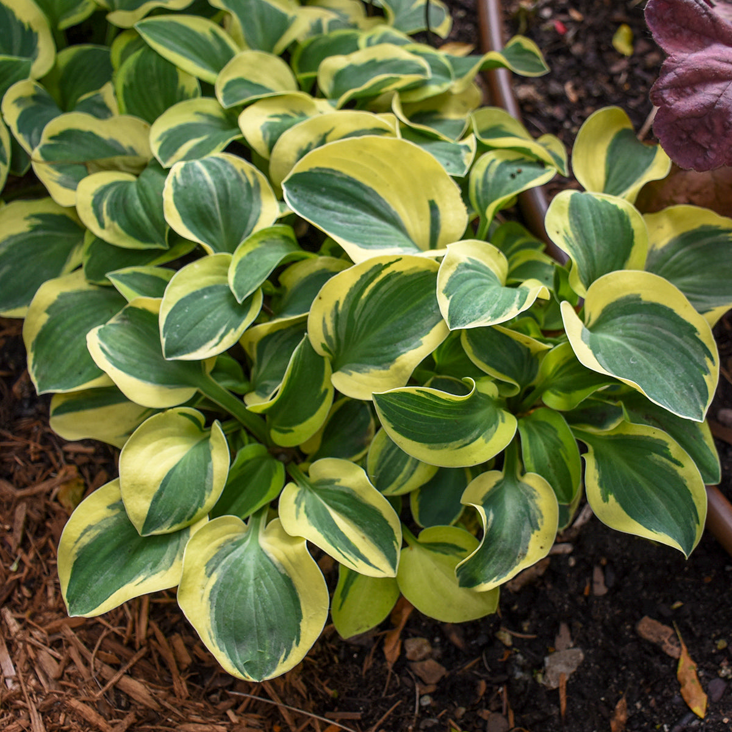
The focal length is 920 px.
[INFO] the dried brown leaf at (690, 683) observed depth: 523 millimetres
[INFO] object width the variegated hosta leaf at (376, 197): 68 millimetres
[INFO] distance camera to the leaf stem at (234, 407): 535 millimetres
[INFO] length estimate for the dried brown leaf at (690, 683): 49 millimetres
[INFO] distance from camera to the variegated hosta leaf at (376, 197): 508 millimetres
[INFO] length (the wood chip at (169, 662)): 48 millimetres
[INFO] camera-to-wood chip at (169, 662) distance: 528 millimetres
